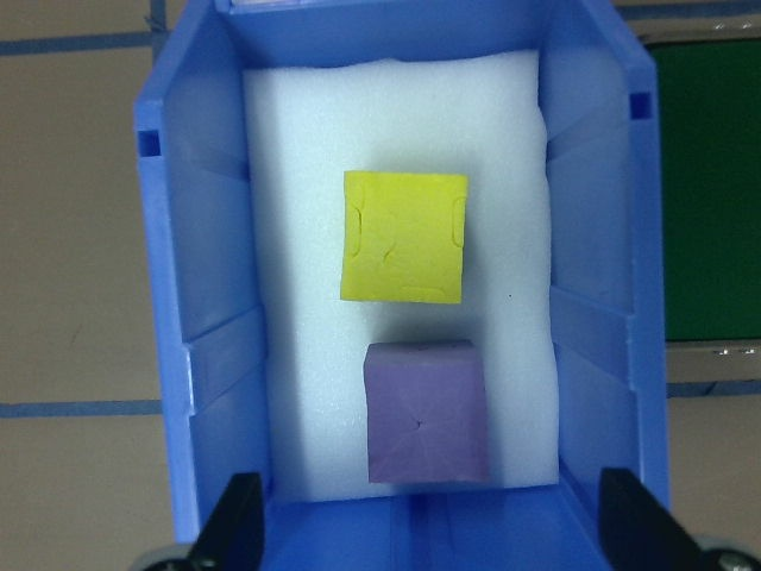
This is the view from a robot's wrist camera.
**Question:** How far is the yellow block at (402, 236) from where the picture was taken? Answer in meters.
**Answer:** Looking through the camera, the yellow block at (402, 236) is about 0.272 m away.

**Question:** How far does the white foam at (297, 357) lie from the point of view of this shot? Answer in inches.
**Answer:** The z-distance from the camera to the white foam at (297, 357) is 13.2 in.

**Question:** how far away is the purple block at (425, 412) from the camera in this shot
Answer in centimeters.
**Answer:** Looking through the camera, the purple block at (425, 412) is about 28.0 cm away.

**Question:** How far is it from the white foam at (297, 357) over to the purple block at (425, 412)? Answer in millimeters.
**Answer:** The vector from the white foam at (297, 357) to the purple block at (425, 412) has a length of 94 mm.

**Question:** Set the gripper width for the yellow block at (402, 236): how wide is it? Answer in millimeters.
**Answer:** The yellow block at (402, 236) measures 59 mm across.

